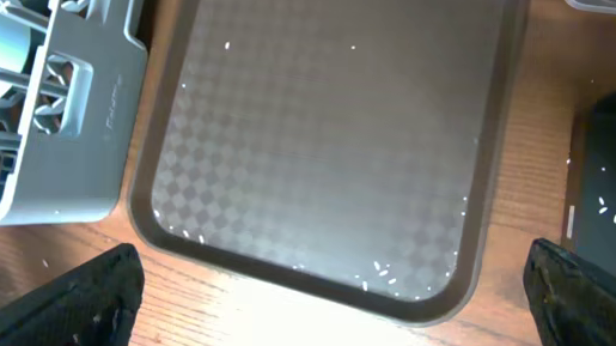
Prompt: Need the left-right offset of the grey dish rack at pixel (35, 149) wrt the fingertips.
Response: 21.7 cm left

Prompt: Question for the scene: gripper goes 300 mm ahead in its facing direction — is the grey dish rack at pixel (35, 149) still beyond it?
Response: no

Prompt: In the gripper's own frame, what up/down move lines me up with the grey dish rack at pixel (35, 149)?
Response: 5.7 cm down

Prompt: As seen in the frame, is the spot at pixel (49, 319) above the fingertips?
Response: no

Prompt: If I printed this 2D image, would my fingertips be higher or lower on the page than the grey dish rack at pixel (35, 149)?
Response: lower

